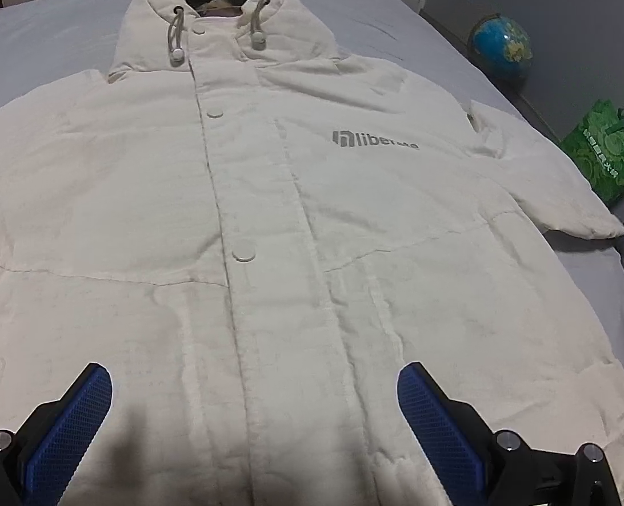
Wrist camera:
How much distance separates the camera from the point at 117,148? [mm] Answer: Roughly 227mm.
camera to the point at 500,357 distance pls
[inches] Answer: Roughly 7.5in.
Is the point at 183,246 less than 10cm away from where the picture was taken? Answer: No.
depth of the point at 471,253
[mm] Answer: Roughly 235mm.
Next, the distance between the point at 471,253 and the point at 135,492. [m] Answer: Roughly 0.247m.
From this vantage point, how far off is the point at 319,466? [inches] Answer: Roughly 5.4in.
